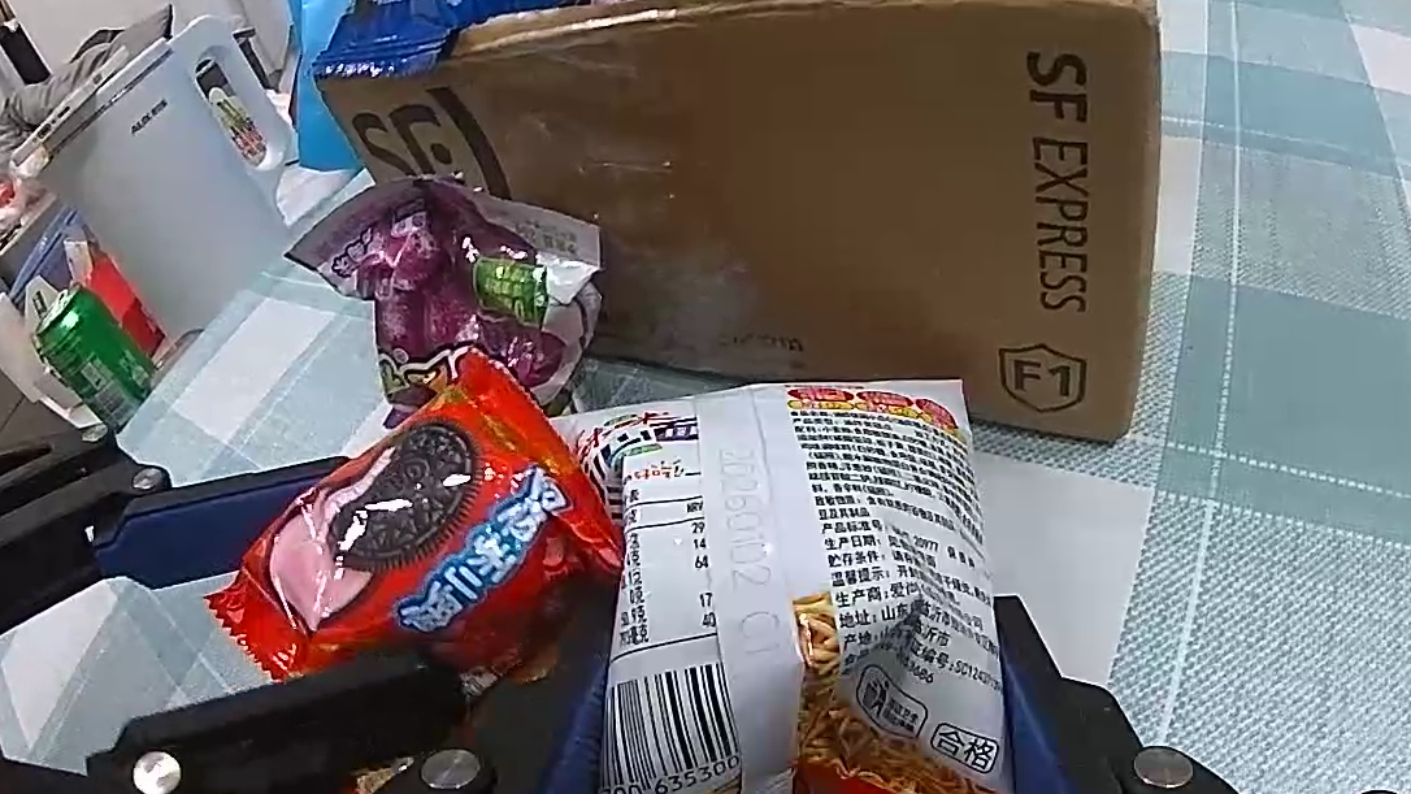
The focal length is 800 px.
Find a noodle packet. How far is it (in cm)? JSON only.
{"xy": [806, 632], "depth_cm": 10.0}
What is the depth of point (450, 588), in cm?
10.1
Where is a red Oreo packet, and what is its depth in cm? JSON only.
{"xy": [452, 538], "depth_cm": 10.4}
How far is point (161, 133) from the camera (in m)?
0.421
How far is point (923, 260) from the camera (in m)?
0.145
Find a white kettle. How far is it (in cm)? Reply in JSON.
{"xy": [164, 221], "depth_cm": 45.5}
